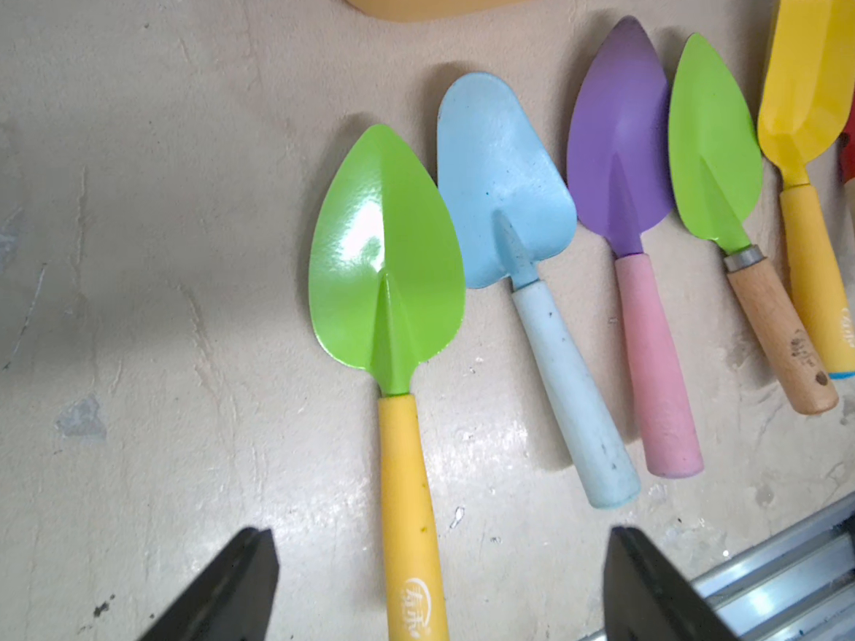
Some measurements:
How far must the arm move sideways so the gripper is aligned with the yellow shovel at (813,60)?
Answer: 20.9cm to the right.
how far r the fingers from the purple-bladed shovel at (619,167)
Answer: 21.1cm.
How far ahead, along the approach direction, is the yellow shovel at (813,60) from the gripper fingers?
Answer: 23.3cm.
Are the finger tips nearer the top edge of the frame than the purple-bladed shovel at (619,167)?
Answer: No.
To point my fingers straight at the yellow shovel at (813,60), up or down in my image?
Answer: Up.
